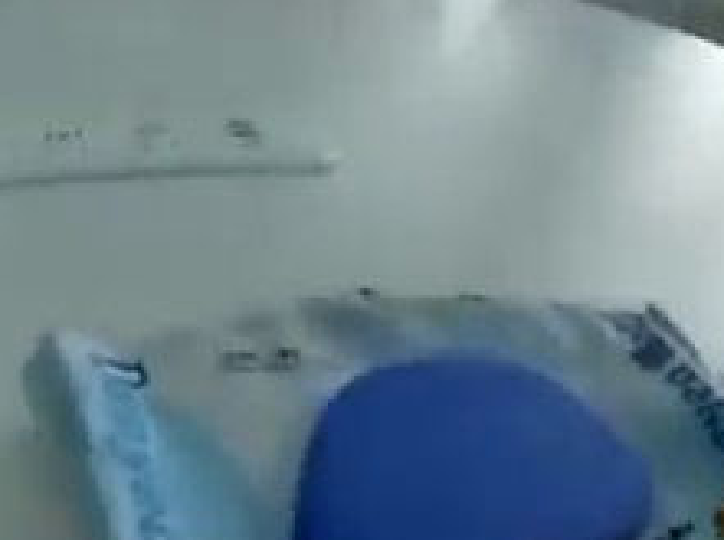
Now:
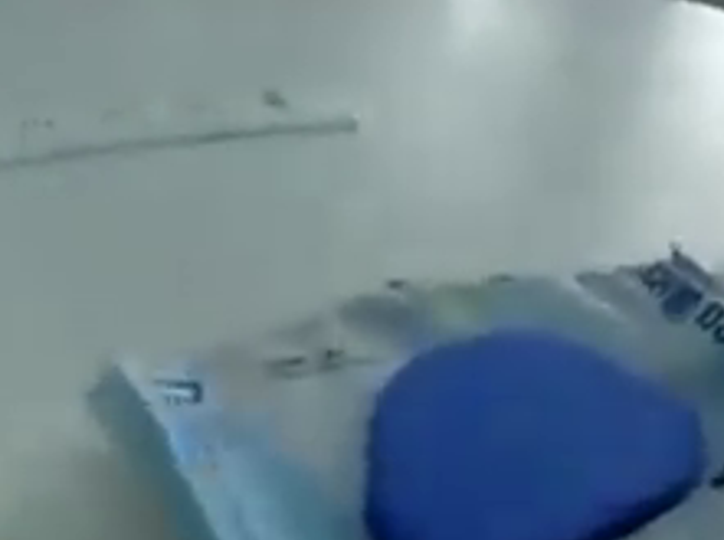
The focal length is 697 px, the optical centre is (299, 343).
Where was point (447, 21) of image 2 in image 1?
[432, 35]
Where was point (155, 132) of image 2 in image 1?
[101, 158]
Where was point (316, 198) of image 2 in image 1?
[275, 256]
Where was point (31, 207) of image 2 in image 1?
out of view
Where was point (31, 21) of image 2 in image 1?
out of view
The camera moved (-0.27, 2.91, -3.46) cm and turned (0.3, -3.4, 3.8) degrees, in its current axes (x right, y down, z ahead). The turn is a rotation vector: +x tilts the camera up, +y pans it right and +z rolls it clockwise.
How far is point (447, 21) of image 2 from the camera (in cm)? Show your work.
Match in image 1: (432, 35)
Lens distortion: too large to triangulate
Estimated depth ≈ 45.2 cm
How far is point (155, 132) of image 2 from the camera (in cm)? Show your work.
Match in image 1: (101, 158)
Lens distortion: too large to triangulate
Estimated depth ≈ 31.1 cm
